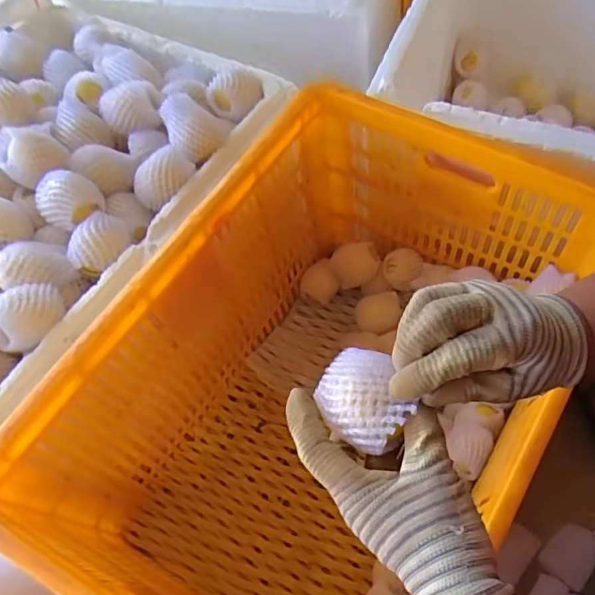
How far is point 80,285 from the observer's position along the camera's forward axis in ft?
2.013

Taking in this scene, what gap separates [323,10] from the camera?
783 mm

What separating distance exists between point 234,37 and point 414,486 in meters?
0.776

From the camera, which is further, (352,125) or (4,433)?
(352,125)

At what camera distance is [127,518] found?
0.674 m

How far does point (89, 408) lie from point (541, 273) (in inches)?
21.78

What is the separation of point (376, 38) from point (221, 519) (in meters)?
0.922

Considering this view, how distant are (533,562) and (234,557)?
38.7 cm

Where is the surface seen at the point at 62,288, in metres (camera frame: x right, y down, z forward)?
(-0.246, -0.004, 0.593)

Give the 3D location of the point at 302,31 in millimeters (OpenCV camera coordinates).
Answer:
(13, -374, 826)

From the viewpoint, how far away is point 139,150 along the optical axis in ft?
2.185

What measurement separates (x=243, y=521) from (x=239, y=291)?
12.07 inches

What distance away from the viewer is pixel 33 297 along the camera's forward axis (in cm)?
53.7

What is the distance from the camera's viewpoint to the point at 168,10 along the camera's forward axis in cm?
84.9

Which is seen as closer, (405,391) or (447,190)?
(405,391)

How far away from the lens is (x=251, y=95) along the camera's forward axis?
69.5 centimetres

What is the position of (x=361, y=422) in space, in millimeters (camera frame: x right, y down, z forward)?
(39, 77, 309)

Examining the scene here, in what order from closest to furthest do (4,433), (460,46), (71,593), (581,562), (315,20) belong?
1. (71,593)
2. (4,433)
3. (581,562)
4. (315,20)
5. (460,46)

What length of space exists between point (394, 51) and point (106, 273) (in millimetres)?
455

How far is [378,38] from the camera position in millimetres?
1083

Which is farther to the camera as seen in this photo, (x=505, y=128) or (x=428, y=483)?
(x=505, y=128)

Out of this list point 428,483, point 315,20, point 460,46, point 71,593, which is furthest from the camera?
point 460,46

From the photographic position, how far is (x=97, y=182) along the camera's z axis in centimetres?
64.2
